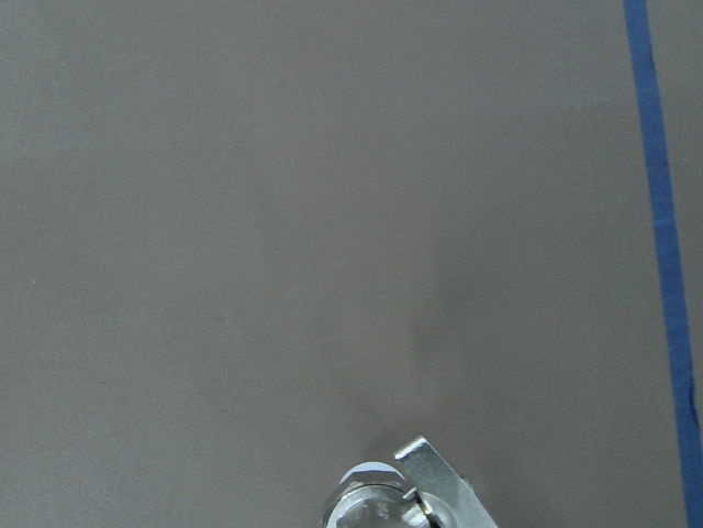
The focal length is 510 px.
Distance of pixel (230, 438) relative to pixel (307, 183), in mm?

approx. 120 millimetres

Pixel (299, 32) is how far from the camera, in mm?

approx. 233 millimetres

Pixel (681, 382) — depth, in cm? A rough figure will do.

approx. 23 centimetres

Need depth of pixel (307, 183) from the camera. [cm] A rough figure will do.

approx. 23 centimetres

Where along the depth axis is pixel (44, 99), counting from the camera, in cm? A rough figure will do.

approx. 23 centimetres

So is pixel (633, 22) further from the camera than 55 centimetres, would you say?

no

